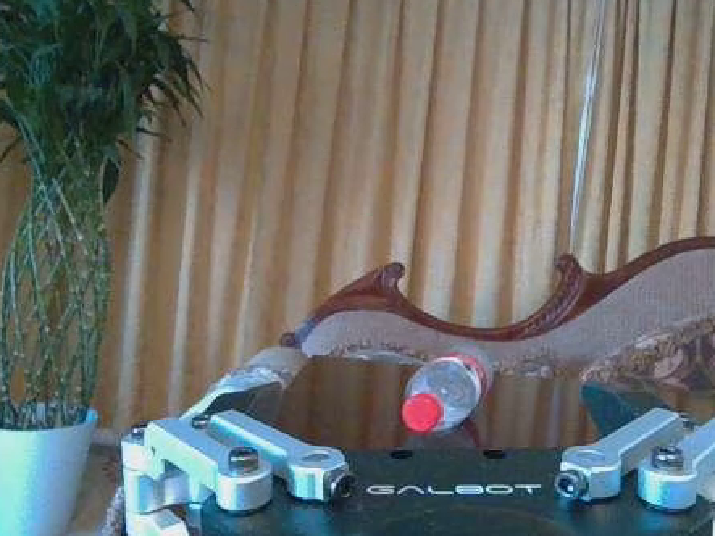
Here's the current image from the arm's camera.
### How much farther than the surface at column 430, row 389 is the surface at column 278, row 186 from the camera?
2.01 meters

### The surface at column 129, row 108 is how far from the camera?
1.85 meters

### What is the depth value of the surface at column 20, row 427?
1.96 meters

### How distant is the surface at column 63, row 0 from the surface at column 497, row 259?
1.74 meters

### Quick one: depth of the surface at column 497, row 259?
2.56 meters

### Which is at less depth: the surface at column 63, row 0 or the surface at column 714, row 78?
the surface at column 63, row 0

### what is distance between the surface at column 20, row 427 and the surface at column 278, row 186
1.23 meters

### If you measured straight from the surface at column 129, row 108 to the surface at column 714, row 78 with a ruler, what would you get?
2.25 meters

